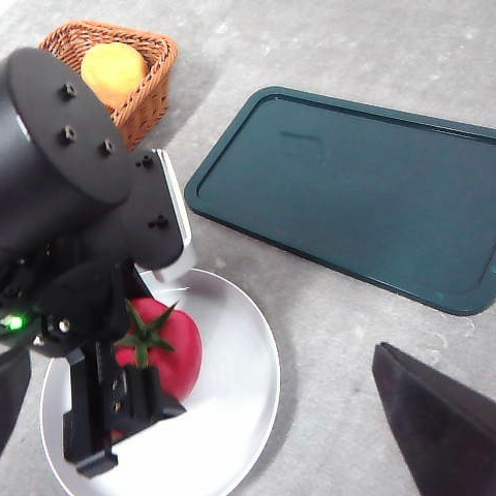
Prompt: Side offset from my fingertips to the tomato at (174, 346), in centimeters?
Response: Maybe 1.7 cm to the left.

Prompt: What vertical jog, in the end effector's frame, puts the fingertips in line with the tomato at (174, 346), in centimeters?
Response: It's 8.1 cm down in the gripper's frame.

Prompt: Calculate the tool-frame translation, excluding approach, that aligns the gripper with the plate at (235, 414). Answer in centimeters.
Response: Go 2.3 cm to the right and 15.4 cm down.

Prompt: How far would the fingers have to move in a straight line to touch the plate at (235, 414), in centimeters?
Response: 22.0 cm in a straight line.

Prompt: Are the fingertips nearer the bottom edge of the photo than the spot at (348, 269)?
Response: Yes.

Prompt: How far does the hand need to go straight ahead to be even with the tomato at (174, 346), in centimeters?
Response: Around 12.8 cm forward.

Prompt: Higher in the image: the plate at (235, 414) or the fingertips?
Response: The fingertips are higher in the image.

